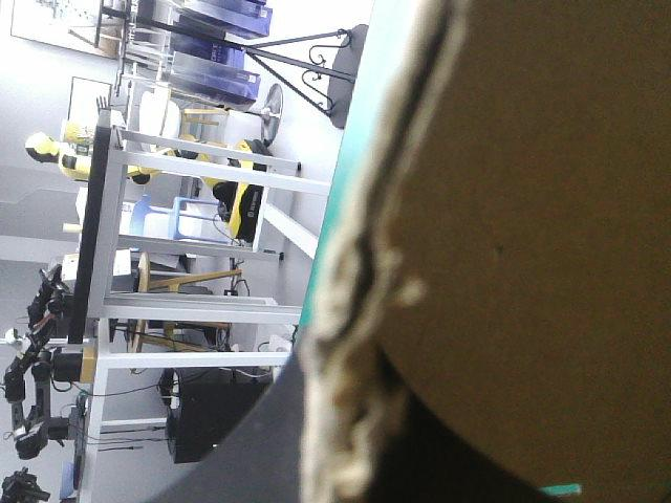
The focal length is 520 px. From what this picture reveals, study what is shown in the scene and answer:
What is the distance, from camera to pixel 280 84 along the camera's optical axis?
3.470 m

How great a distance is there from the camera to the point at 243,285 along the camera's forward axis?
3.553 metres

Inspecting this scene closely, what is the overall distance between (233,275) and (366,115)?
3109 millimetres

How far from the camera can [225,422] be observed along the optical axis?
2158 millimetres

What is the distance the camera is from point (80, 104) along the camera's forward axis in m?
4.562

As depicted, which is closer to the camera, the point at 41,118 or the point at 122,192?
the point at 122,192

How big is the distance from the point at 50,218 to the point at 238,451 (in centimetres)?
529.4

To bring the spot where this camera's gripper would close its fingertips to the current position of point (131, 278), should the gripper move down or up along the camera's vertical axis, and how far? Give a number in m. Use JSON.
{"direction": "down", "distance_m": 0.301}

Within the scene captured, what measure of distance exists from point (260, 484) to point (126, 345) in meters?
3.454

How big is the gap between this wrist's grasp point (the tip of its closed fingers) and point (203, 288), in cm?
391.6

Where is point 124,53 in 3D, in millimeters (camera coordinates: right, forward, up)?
(-901, 2277, 749)

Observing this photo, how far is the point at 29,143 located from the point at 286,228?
1.547 metres

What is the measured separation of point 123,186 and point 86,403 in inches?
30.72

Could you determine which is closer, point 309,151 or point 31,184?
point 309,151

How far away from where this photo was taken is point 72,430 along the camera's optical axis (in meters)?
1.893

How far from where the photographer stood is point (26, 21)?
4.410 metres

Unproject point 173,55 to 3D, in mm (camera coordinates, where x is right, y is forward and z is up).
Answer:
(-637, 2110, 691)

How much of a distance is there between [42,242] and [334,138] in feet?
11.062

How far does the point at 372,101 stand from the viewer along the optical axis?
52.8cm

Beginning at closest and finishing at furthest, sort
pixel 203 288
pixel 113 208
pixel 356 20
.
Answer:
pixel 113 208, pixel 356 20, pixel 203 288

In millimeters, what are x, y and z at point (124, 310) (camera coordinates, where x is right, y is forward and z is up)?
(-703, 1772, -290)

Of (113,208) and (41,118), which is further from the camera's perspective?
(41,118)

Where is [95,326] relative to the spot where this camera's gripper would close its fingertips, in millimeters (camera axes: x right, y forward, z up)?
(-817, 1692, -319)

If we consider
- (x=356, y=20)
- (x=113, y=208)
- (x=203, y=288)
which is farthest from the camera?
(x=203, y=288)

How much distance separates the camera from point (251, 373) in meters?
2.232

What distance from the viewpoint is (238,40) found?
2346 mm
